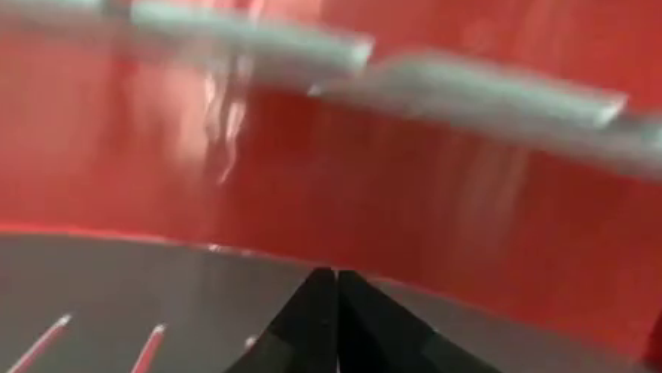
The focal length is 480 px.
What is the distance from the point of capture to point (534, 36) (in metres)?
0.250

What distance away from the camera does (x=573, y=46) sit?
9.94 inches

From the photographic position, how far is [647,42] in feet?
0.830

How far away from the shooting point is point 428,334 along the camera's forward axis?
0.074 metres

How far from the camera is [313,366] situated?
0.204ft

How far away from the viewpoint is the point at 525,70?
0.255 meters

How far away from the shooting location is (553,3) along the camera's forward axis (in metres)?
0.247

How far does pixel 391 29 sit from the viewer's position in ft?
0.805

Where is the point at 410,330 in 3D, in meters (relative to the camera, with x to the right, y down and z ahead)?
(0.012, 0.022, 0.075)

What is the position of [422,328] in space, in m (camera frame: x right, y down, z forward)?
(0.014, 0.022, 0.076)

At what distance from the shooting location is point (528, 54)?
25.2cm

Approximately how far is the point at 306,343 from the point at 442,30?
21.3 cm

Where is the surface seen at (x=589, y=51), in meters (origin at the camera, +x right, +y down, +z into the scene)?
(0.129, -0.067, 0.253)
